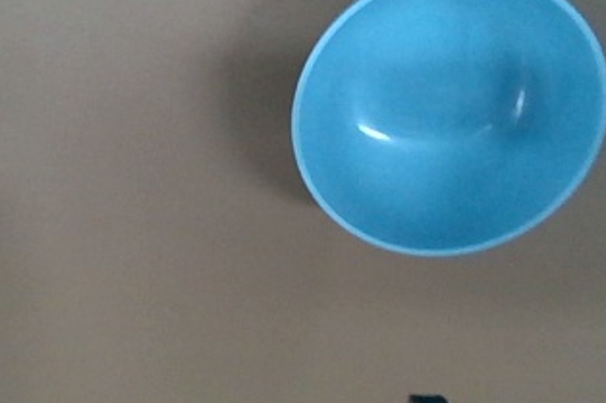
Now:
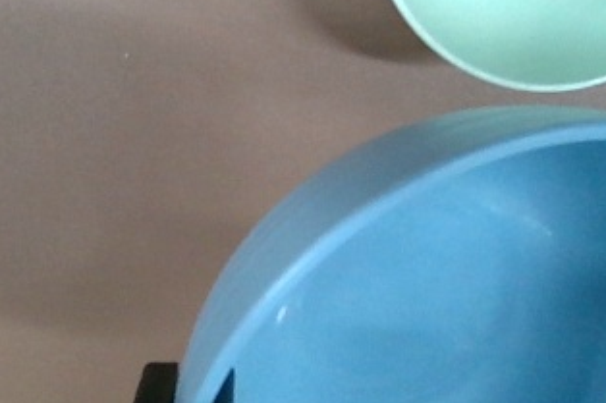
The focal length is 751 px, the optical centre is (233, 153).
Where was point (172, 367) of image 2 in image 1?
on the gripper
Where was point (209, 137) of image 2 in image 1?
out of view
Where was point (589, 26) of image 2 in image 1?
out of view
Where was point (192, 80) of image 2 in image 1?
out of view
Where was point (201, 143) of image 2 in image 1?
out of view
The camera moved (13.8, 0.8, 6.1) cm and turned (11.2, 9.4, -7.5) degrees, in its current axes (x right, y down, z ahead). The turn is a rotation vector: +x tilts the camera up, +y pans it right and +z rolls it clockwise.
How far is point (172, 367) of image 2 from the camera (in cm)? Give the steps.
Match in image 1: it moves with the camera, so can't triangulate
Depth by eye: about 15.9 cm
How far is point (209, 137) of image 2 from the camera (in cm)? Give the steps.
Match in image 1: out of view, so can't triangulate
Depth by eye: about 31.6 cm
